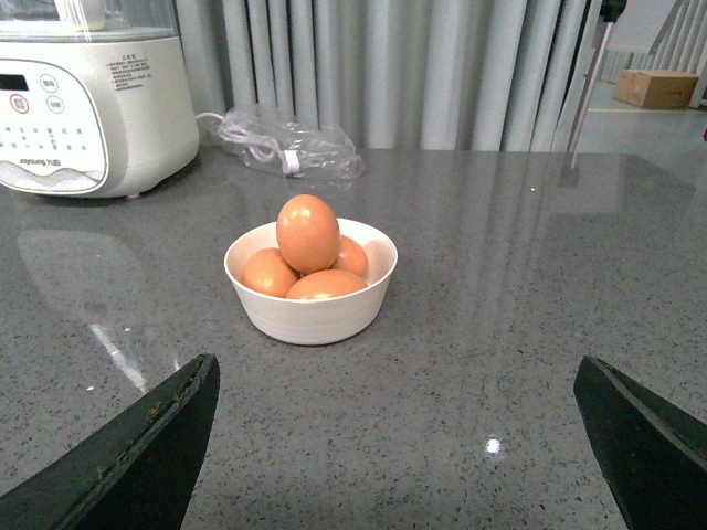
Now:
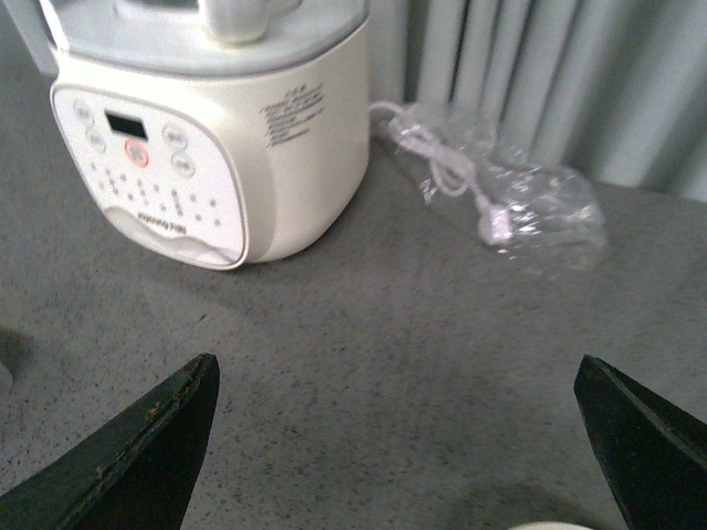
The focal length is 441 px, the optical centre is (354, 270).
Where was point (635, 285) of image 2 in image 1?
[383, 181]
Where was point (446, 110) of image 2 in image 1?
[255, 109]
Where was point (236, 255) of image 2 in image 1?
[100, 174]
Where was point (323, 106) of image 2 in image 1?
[150, 73]
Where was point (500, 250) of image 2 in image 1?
[295, 175]
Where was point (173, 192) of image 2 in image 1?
[49, 130]
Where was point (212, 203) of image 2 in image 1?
[79, 132]
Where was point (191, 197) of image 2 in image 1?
[63, 130]
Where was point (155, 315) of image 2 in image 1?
[37, 228]
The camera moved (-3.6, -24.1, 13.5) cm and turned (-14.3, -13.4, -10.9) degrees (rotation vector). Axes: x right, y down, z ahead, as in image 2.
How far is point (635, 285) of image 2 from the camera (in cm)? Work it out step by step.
Match in image 1: (383, 181)
Lens distortion: small
With the camera's turn undone = (383, 181) rotated by (14.3, 13.4, 10.9) degrees = (528, 69)
Shift in y = 69 - 285 = -216 px
Pixels from centre = 69 - 270 = -201 px
Depth = (focal length * move down - pixels from centre * move ahead) / shift = (441 * (-24.1) - (-201) * 13.5) / (-216) = (-10628.1 - (-2713.5)) / (-216) = -7914.6 / (-216) = 36.6 cm
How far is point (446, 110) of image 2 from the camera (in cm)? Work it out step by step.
Match in image 1: (255, 109)
Lens distortion: small
With the camera's turn undone = (255, 109) rotated by (14.3, 13.4, 10.9) degrees = (401, -35)
Shift in y = -35 - 110 = -145 px
Pixels from centre = -35 - 270 = -305 px
Depth = (focal length * move down - pixels from centre * move ahead) / shift = (441 * (-24.1) - (-305) * 13.5) / (-145) = (-10628.1 - (-4117.5)) / (-145) = -6510.6 / (-145) = 44.9 cm
